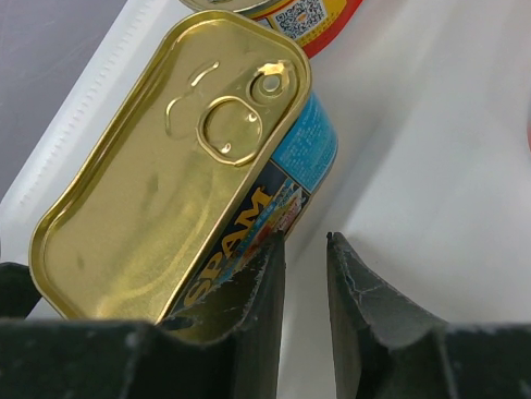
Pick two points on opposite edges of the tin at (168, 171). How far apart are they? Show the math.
Physical span ≈ 5.8 cm
Edge pixels: (106, 129), (264, 237)
Apparent span = √((264 - 106)² + (237 - 129)²) = 191 px
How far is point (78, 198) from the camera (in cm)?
12.7
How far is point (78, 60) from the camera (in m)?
0.514
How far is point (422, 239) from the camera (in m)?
0.142
